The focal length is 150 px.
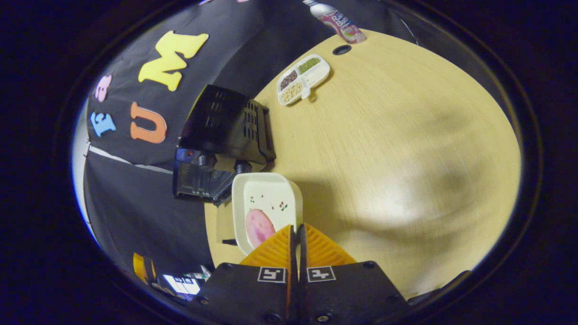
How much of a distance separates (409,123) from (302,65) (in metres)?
0.317

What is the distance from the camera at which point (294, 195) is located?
142mm

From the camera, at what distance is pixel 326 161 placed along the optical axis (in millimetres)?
221

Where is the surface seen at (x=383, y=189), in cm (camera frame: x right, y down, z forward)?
(11.1, 3.6, 14.9)

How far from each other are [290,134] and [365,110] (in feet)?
0.519

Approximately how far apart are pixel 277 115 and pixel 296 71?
14.8 centimetres

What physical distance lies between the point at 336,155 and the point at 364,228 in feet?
0.403

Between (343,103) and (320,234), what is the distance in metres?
0.220

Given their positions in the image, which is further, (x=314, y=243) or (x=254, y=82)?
(x=254, y=82)

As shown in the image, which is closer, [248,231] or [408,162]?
[408,162]

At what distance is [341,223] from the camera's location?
177mm

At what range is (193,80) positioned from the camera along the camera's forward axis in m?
0.459

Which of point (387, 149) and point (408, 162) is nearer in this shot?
point (408, 162)

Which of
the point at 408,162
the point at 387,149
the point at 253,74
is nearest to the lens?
the point at 408,162

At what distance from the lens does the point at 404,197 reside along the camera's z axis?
127 millimetres

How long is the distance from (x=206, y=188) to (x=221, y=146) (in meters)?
0.315

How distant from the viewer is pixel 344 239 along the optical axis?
16.5cm

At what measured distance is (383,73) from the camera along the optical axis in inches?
6.58

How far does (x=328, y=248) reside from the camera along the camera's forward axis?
0.092m

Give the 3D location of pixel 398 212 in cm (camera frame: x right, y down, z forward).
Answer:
(12.3, 6.4, 12.7)

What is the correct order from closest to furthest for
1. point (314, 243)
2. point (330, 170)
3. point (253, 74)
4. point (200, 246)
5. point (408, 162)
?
point (314, 243)
point (408, 162)
point (330, 170)
point (253, 74)
point (200, 246)

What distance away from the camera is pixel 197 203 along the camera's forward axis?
82.2 centimetres

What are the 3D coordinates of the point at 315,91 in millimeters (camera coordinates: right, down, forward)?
(53, -168, 276)
